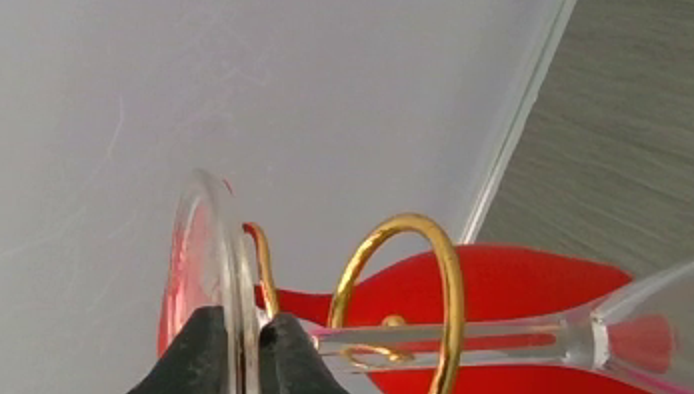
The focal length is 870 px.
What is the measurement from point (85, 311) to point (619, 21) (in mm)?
479

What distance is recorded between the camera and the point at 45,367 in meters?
0.715

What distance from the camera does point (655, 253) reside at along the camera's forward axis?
0.573 metres

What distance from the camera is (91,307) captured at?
2.348ft

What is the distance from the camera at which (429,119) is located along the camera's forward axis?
2.590ft

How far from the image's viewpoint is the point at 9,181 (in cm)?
65.5

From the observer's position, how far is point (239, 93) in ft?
2.328

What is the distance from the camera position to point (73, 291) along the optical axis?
705 millimetres

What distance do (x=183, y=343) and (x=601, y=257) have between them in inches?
20.73

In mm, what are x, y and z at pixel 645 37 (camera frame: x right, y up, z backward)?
(206, 112, -631)

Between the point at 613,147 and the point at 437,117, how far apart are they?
198 millimetres

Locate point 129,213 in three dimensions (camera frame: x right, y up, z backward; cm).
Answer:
(-18.1, -1.3, -70.3)

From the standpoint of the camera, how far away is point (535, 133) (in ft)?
2.314

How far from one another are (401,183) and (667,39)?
268 millimetres

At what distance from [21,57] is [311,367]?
58.8cm

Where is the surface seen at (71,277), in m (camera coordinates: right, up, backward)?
(-0.230, -0.067, -0.700)

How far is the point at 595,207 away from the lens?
627mm
